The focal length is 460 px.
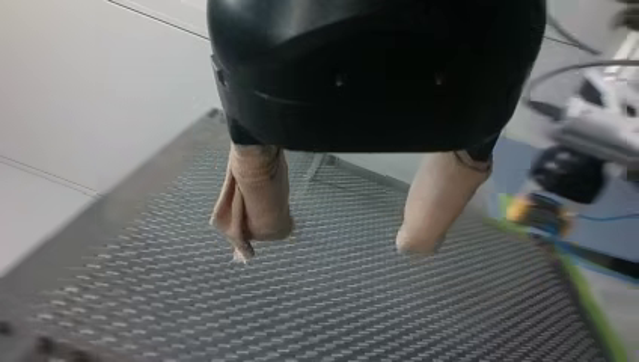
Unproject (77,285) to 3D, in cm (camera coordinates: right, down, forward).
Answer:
(-24.7, 9.0, 45.9)

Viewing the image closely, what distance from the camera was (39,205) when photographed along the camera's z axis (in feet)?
4.966

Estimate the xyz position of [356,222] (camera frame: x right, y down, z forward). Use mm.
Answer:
(54, 47, 783)

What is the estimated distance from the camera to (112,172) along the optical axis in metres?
1.615

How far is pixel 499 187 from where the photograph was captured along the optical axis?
1148 millimetres

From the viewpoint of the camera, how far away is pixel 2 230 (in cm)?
137.0

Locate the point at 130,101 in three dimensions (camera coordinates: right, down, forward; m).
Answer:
(-0.628, -0.302, 1.486)

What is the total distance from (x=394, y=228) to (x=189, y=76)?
0.922 meters

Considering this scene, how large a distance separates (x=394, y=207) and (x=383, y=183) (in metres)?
0.098

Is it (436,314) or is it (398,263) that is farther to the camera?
(398,263)

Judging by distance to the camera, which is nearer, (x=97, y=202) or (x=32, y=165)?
(x=97, y=202)

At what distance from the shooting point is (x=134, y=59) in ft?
4.660

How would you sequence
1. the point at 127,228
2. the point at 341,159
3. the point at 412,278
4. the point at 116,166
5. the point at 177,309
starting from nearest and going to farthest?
the point at 177,309 < the point at 127,228 < the point at 412,278 < the point at 341,159 < the point at 116,166

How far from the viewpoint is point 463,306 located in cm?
68.1

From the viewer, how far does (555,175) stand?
466mm

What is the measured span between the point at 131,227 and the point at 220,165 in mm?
243

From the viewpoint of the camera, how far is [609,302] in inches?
34.69

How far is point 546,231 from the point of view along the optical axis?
1.660ft

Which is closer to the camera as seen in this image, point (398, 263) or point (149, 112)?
point (398, 263)

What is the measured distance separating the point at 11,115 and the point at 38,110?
0.106m

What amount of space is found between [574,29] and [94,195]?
1634mm

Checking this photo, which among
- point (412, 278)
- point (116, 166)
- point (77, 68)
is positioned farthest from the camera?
point (116, 166)

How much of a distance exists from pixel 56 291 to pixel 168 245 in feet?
0.454
